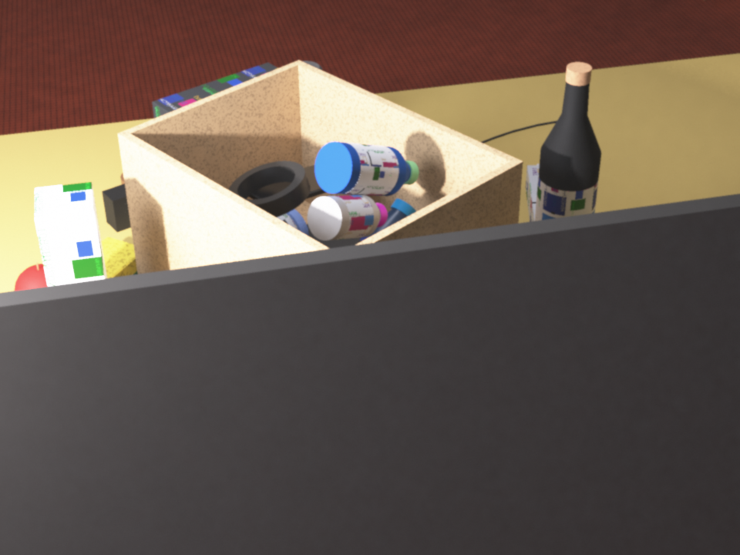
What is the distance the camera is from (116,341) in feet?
3.292

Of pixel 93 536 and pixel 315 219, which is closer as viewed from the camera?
pixel 93 536

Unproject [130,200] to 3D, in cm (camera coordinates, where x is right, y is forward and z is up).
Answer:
(-30.6, 155.8, 9.8)

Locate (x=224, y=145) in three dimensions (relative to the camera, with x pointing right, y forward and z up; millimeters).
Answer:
(-195, 1632, 177)

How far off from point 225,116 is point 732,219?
2.479 feet

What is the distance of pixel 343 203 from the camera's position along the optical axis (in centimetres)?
141.5

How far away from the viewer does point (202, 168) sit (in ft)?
5.315

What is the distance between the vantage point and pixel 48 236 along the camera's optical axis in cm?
139.7

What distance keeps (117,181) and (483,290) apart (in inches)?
36.79

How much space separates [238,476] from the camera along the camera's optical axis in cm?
111.9

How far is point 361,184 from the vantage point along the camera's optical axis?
56.45 inches

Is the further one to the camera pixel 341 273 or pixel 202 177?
pixel 202 177

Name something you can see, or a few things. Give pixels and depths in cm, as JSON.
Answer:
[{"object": "bottle", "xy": [345, 216], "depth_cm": 140.9}]

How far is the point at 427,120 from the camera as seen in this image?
5.023 feet

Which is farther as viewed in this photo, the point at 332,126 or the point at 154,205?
the point at 332,126

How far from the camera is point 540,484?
1.218 meters

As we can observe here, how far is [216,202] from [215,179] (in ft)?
0.812

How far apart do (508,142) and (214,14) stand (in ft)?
9.159
